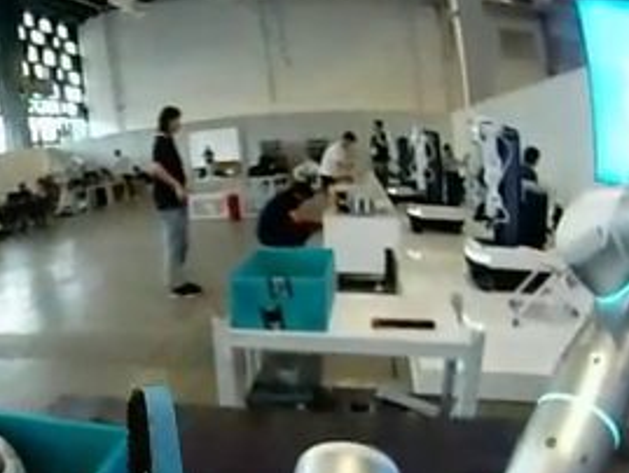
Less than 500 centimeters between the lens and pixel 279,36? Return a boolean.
False
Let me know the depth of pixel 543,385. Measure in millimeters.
Looking through the camera, pixel 543,385 is about 2437 millimeters away.
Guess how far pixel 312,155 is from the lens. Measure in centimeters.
The camera is separated from pixel 312,155 by 812.5 centimeters.
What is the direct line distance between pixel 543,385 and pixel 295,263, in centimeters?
Measured in 3D, the distance from pixel 543,385 to pixel 295,263 is 164.1 centimeters.
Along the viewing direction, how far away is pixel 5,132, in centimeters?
Pixel 5,132 sits 767.3 centimeters from the camera.
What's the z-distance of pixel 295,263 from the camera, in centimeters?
Pixel 295,263 sits 175.2 centimeters from the camera.
